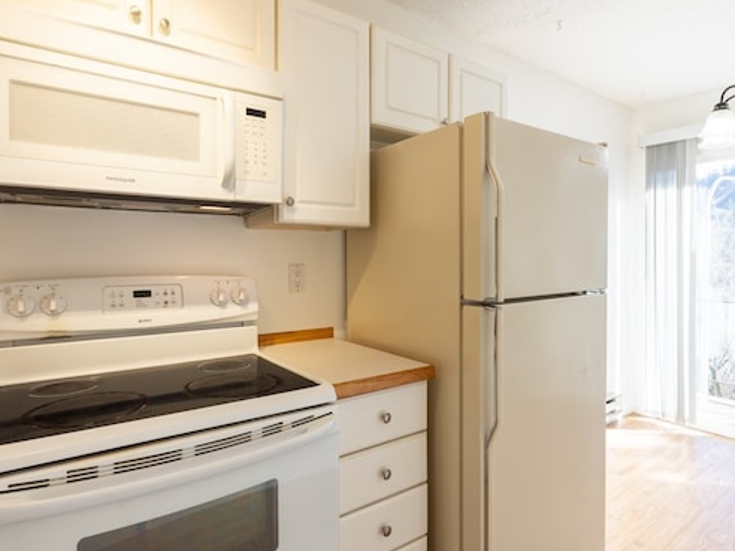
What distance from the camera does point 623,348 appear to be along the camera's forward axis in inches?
145

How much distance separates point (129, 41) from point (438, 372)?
138 centimetres

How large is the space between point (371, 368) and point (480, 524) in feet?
1.99

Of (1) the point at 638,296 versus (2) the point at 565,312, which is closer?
(2) the point at 565,312

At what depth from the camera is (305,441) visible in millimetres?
1211

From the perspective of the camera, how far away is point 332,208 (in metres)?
1.69

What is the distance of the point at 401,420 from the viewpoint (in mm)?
1541

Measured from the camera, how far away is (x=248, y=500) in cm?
116

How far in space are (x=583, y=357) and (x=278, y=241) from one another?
1.31 m

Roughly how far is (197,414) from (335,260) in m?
1.12

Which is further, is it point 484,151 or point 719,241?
point 719,241

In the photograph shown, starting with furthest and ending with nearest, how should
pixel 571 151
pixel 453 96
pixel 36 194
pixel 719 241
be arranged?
pixel 719 241 > pixel 453 96 > pixel 571 151 > pixel 36 194

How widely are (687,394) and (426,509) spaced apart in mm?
2864

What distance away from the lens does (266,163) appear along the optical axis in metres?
1.49

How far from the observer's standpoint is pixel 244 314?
1729 mm

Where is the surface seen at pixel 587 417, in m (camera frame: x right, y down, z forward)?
(0.87, 0.56, 1.79)

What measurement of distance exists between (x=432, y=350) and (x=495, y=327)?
0.87ft

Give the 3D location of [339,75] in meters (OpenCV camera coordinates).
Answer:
(-0.10, -0.75, 1.69)

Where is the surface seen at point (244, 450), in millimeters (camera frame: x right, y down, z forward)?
(-300, 425, 1124)

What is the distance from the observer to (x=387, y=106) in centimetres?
183

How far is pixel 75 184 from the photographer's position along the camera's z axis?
1196 millimetres

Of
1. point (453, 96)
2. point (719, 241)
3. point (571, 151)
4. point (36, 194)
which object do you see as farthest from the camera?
point (719, 241)

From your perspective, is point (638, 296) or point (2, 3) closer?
point (2, 3)
